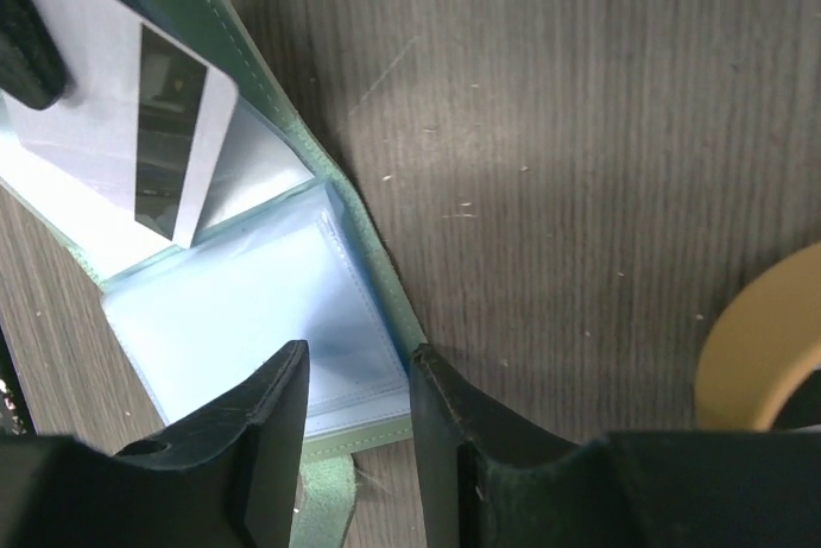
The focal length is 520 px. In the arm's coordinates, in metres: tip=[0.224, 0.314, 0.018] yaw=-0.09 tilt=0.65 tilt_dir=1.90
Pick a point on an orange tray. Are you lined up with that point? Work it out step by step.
Orange tray: at (783, 339)
Going straight down, the gripper lands at: (356, 352)
Offset right in the image ≈ 0.089 m
Offset up in the image ≈ 0.027 m
Image right, in the arm's axes = (cos(yaw), sin(yaw)) = (cos(-0.09), sin(-0.09)) = (0.996, -0.090)
Image up, in the arm's axes = (-sin(yaw), cos(yaw)) = (0.090, 0.996)
Move = offset right · image right + offset up · image up = 0.089 · (0.996, -0.090) + 0.027 · (0.090, 0.996) = (0.091, 0.019) m
Target = tip + move = (0.224, 0.314) + (0.091, 0.019) = (0.315, 0.333) m
Length of the move = √(0.091² + 0.019²) = 0.093 m
Lined up (within 0.02 m)? 0.093 ≥ 0.02, so no
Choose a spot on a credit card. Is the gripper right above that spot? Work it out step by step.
Credit card: at (165, 119)
Going straight down, the gripper lands at: (356, 352)
Offset right in the image ≈ -0.028 m
Offset up in the image ≈ 0.064 m
Image right, in the arm's axes = (cos(yaw), sin(yaw)) = (cos(-0.09), sin(-0.09)) = (0.996, -0.090)
Image up, in the arm's axes = (-sin(yaw), cos(yaw)) = (0.090, 0.996)
Move = offset right · image right + offset up · image up = -0.028 · (0.996, -0.090) + 0.064 · (0.090, 0.996) = (-0.022, 0.066) m
Target = tip + move = (0.224, 0.314) + (-0.022, 0.066) = (0.202, 0.380) m
Length of the move = √((-0.022)² + 0.066²) = 0.070 m
Lined up (within 0.02 m)? 0.070 ≥ 0.02, so no
